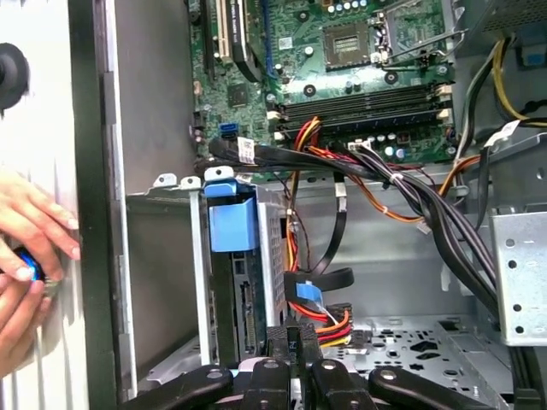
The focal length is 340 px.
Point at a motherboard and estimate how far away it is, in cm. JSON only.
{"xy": [363, 66], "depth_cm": 31.3}
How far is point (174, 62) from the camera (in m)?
0.320
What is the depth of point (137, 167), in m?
0.247
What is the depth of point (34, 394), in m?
0.406
